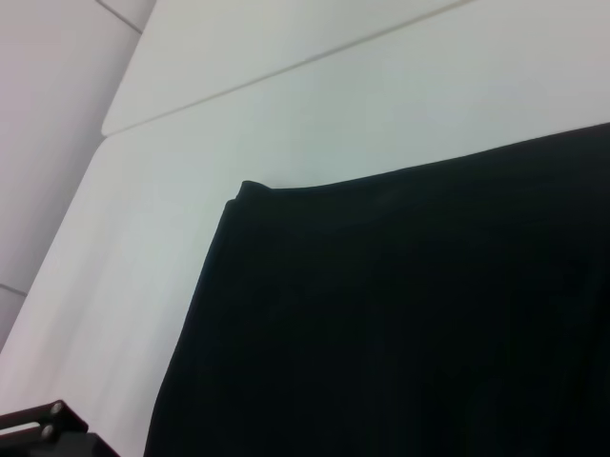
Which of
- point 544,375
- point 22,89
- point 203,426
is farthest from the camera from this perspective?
point 22,89

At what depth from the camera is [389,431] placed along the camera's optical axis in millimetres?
257

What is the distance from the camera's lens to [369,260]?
0.31 m

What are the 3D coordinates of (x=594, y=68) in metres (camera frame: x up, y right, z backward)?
(0.077, 0.134, -0.275)

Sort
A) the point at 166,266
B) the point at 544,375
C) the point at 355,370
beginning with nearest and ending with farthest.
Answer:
the point at 544,375 → the point at 355,370 → the point at 166,266

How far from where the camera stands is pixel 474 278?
10.37 inches

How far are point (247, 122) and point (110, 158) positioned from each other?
0.28 m

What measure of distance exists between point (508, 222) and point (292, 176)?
0.599ft

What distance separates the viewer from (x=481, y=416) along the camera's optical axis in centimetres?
23.1

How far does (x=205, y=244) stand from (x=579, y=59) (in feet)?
0.95

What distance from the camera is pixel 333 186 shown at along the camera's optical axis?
36.8cm

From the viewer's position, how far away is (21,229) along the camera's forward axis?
0.75 m

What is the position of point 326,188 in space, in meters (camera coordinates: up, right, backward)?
(0.027, 0.010, -0.371)

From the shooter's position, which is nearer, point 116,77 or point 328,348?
point 328,348

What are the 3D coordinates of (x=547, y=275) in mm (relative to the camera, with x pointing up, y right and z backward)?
(-18, 98, -240)

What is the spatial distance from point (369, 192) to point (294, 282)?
0.07 m

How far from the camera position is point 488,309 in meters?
0.25

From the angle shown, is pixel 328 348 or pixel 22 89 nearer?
pixel 328 348

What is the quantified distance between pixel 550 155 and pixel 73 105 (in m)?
0.69

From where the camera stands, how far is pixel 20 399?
1.887 feet

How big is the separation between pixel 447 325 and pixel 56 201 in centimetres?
66.3

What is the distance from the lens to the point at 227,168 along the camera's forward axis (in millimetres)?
485

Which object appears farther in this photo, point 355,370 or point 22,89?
point 22,89
